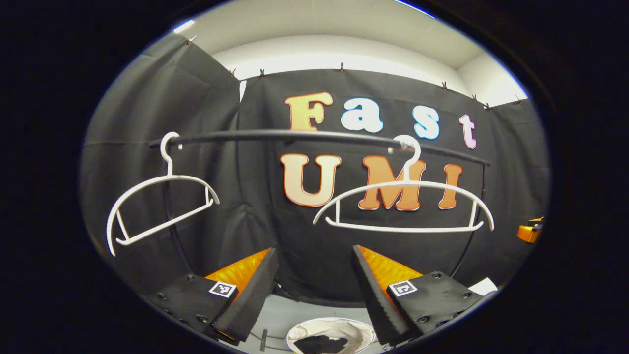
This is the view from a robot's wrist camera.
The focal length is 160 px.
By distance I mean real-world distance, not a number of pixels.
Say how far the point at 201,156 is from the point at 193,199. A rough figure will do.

approx. 25 centimetres

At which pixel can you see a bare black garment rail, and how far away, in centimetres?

295,135, 22 centimetres

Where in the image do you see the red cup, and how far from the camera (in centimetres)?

This photo doesn't show any red cup.

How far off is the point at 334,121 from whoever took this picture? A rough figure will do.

approx. 85 centimetres

